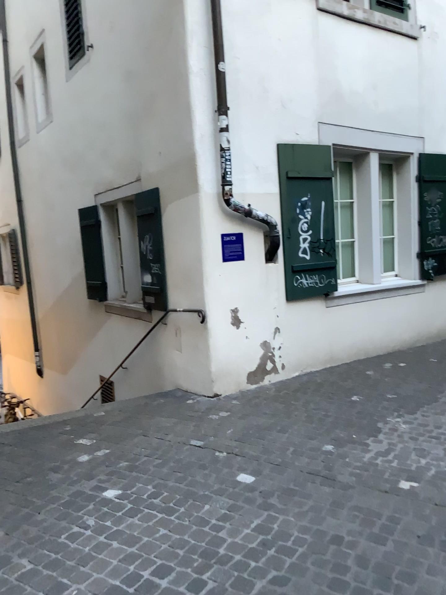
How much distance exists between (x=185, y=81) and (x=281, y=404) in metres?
3.13

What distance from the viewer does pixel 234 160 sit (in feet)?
15.7

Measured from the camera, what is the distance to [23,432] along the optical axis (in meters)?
4.24

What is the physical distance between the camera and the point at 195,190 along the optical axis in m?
4.78

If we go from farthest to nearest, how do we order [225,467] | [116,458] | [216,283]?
[216,283], [116,458], [225,467]

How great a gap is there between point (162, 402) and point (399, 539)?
2.78 m

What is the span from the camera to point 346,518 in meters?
2.60

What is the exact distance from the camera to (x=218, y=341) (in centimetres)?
484

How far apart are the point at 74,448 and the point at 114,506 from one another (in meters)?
1.06

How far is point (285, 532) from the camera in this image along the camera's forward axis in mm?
2490

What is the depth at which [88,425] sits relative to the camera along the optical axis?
4293 mm

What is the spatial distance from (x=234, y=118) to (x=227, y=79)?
370mm

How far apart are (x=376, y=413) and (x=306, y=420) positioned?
0.60 metres

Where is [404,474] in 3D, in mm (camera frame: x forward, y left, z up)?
(3059, -1127, -1132)

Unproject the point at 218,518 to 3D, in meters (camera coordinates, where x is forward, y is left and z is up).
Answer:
(2.64, 0.02, -1.21)

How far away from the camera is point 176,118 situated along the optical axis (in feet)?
16.2

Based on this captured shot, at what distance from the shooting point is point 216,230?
15.8 feet

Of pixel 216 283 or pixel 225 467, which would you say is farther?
pixel 216 283

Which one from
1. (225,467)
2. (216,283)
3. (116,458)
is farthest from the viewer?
(216,283)

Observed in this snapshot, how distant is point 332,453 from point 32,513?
193cm

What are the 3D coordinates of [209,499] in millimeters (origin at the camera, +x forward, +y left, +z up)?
(2838, 74, -1197)
